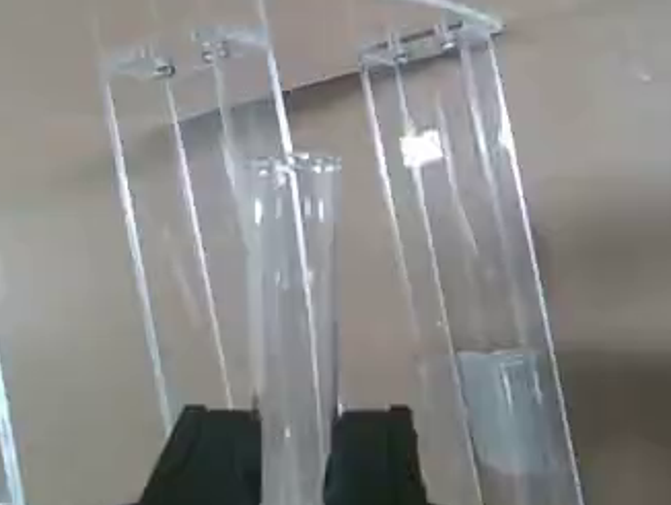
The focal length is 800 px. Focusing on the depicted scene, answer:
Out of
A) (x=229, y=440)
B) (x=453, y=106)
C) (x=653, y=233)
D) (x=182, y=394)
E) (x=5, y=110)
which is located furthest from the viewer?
(x=5, y=110)

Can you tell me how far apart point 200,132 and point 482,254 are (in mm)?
140

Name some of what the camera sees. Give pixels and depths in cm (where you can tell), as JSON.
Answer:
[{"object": "thermometer", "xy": [295, 293], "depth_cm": 16.6}, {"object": "clear rack", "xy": [97, 46]}]

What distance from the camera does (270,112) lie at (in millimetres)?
344

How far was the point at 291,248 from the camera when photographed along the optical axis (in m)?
0.165

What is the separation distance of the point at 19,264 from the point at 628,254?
303 millimetres

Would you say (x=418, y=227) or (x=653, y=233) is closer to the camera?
(x=653, y=233)

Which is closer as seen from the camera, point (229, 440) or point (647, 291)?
point (229, 440)

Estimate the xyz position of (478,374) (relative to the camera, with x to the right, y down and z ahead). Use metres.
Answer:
(0.057, 0.048, 0.320)

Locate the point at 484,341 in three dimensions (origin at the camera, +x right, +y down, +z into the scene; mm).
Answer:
(59, 35, 318)

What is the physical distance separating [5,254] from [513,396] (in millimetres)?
274

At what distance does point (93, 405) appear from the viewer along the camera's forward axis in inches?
16.09

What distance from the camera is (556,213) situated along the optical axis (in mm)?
300

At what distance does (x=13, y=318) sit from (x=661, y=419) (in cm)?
32.0

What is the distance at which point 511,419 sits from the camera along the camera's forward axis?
0.317 meters

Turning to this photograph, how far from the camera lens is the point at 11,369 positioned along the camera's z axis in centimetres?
43.1

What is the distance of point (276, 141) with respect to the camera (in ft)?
1.125

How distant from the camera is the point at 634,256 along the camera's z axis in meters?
0.290
